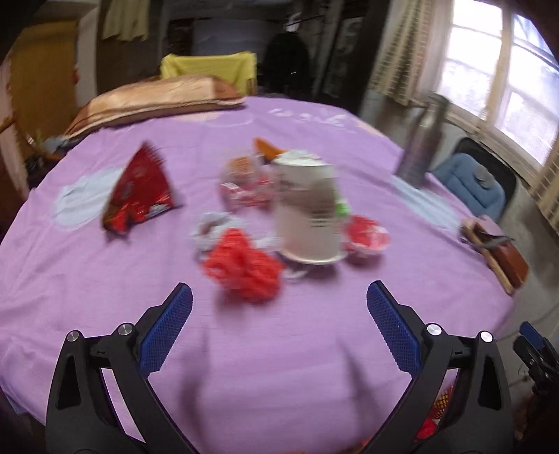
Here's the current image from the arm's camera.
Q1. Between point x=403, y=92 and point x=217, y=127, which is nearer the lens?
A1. Point x=217, y=127

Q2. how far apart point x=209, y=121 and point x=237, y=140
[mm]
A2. 162 mm

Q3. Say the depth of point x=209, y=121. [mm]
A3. 499 mm

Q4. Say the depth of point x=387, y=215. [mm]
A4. 296 mm

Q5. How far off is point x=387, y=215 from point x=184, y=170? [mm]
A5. 319 mm

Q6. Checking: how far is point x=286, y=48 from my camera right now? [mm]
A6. 1810 mm

